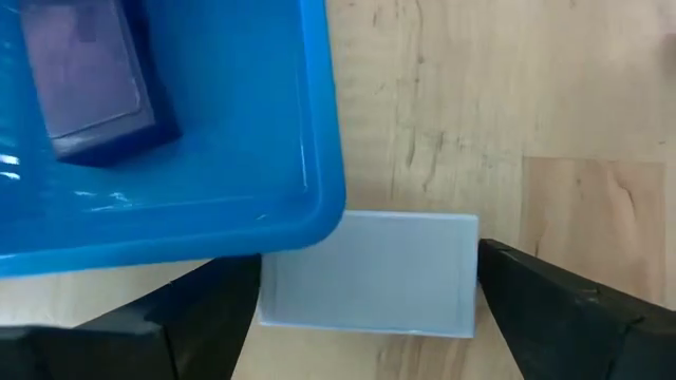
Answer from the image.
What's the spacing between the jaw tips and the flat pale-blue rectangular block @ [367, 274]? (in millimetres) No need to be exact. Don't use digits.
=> Eleven millimetres
